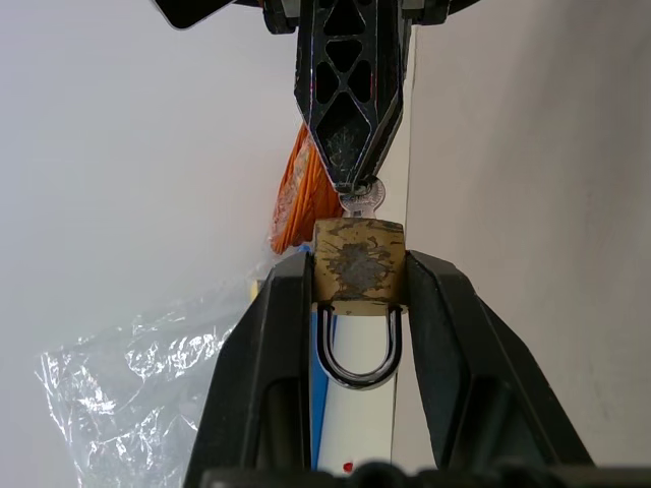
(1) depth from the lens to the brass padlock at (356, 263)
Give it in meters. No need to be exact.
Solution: Estimated at 0.09 m.
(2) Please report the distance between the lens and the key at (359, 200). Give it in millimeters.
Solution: About 107 mm.
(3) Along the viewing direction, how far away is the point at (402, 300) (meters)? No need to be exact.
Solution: Estimated at 0.09 m.
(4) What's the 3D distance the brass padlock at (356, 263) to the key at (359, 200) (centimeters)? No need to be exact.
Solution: It's about 2 cm.
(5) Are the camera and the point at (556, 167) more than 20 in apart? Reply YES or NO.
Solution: NO
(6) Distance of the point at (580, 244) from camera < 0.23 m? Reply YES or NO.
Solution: YES
